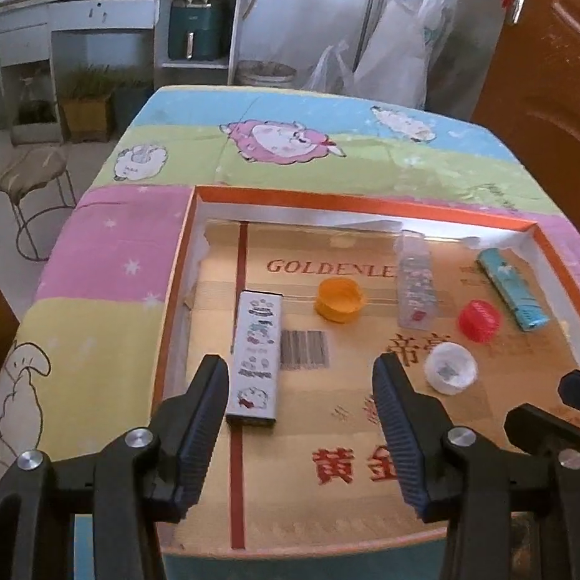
The range from the camera to the white box is 21.2 centimeters.
The range from the camera to the white cap is 20.5 centimeters.
A gripper closing on the white box needs an opening of about 2.4 centimeters.
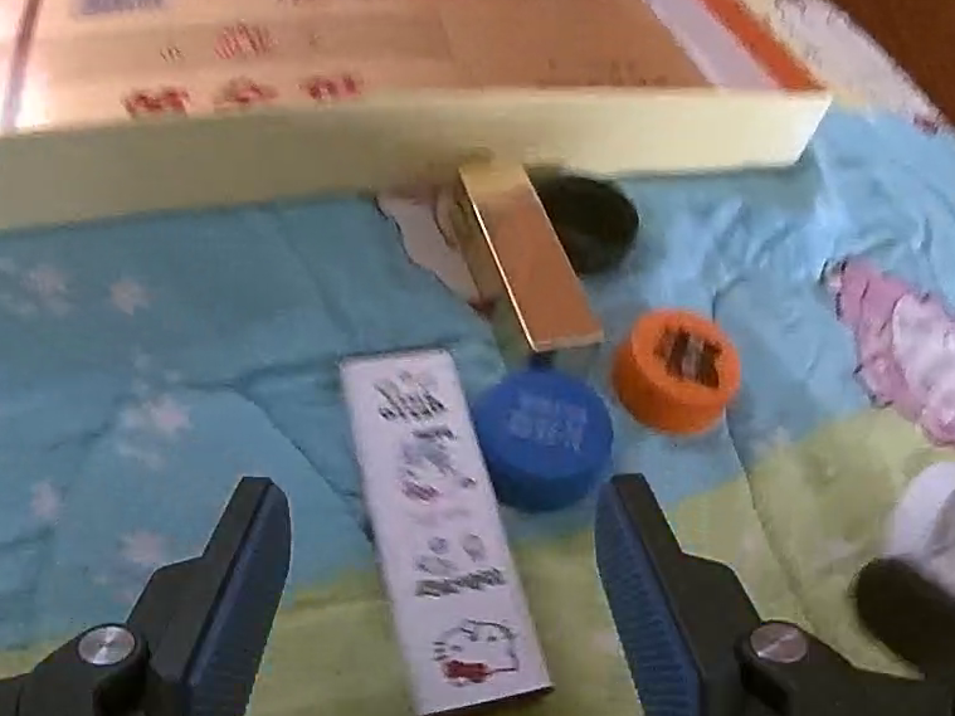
The range from the camera to the Hello Kitty lighter is 14.5 centimeters.
The range from the camera to the lid near [542, 428] is 15.6 centimeters.
A gripper closing on the Hello Kitty lighter needs an opening of about 2.4 centimeters.
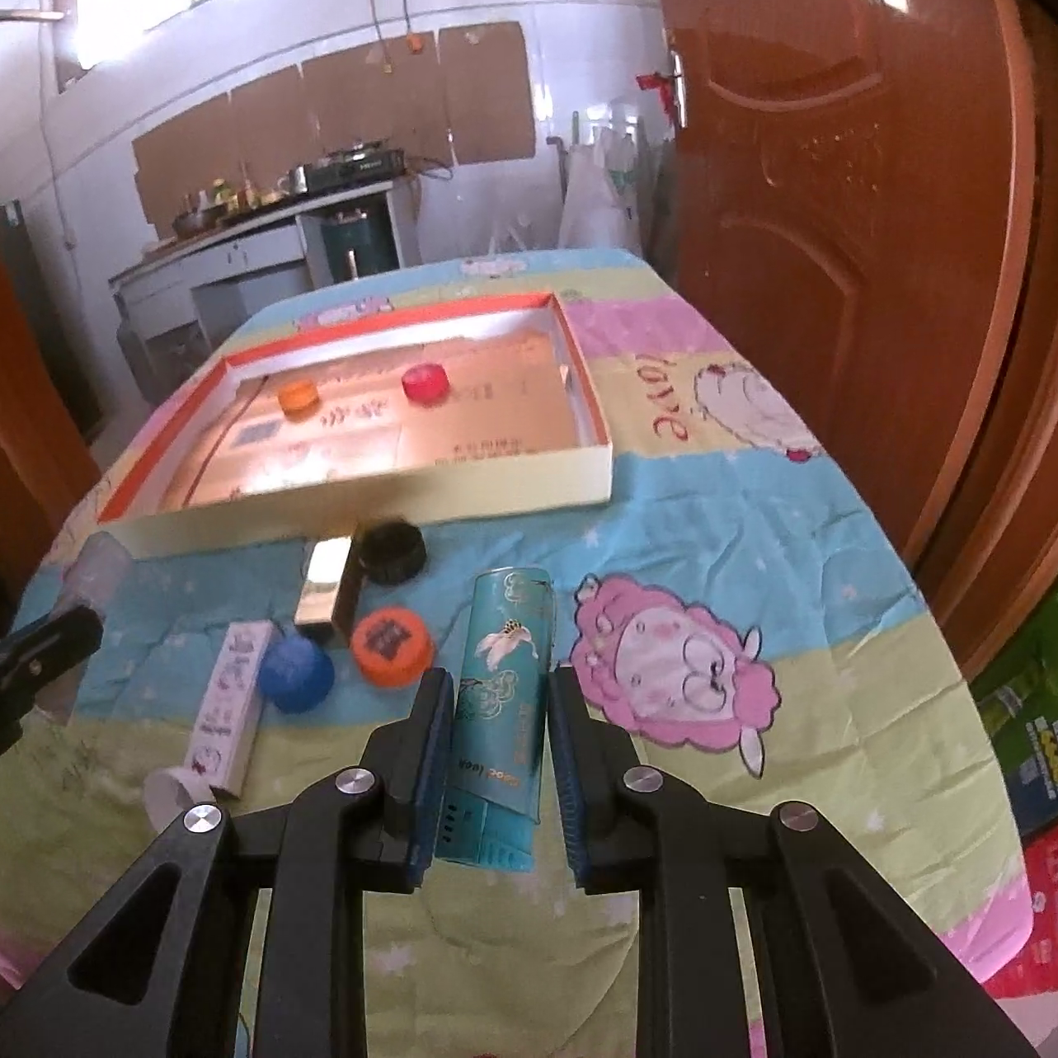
The range from the camera to the black cap is 21.9 centimeters.
The range from the camera to the orange lid near [391, 642] is 18.1 centimeters.
A gripper closing on the black cap needs an opening of about 2.8 centimeters.
